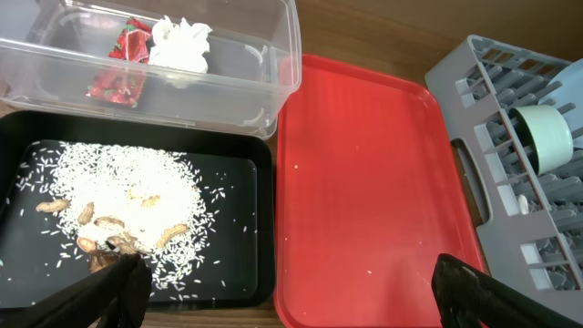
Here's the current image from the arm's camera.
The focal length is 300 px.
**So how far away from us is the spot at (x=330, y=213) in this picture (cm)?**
38.1cm

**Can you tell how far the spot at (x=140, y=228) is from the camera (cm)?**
30.0cm

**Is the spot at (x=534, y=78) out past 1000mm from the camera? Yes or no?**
no

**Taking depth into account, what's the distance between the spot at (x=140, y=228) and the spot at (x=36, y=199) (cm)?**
10.2cm

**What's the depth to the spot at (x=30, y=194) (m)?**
0.289m

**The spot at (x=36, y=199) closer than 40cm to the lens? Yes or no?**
yes

